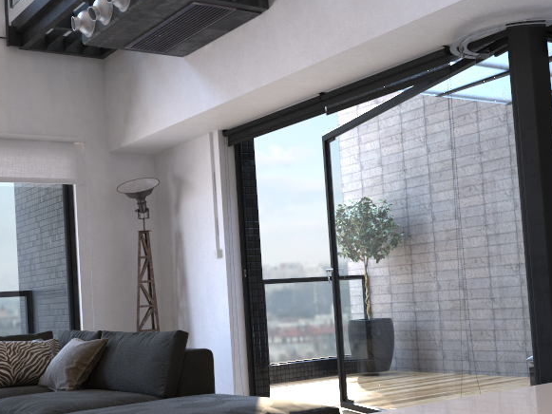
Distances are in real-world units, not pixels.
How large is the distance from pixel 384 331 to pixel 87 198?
2506mm

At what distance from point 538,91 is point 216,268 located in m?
2.80

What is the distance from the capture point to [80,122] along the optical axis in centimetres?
651

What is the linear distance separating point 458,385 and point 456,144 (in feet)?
4.41

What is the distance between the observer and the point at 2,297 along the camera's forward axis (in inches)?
238

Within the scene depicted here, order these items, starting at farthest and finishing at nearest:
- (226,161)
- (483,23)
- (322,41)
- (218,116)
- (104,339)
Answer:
(226,161)
(218,116)
(104,339)
(322,41)
(483,23)

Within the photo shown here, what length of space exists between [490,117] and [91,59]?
137 inches

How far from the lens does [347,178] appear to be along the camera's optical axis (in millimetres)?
6080

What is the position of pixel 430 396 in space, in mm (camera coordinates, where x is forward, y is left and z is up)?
(5003, -922, -1130)

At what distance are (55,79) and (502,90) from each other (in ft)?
11.7

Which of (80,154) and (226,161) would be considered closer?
(226,161)

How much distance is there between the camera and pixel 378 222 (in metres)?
5.62

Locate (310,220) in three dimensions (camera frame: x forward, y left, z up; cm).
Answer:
(4474, -180, -74)

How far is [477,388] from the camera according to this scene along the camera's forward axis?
14.9 feet

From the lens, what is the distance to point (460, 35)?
4222 mm

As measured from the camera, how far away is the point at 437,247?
16.1 ft

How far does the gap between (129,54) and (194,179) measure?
105 cm

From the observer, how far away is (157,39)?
5.22 meters

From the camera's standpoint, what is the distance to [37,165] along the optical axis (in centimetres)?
625

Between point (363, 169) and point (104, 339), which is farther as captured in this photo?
point (363, 169)

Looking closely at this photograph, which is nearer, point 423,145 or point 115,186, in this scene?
point 423,145

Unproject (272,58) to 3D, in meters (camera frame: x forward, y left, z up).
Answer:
(4.84, 0.02, 0.84)

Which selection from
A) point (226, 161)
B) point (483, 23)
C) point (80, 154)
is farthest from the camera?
point (80, 154)
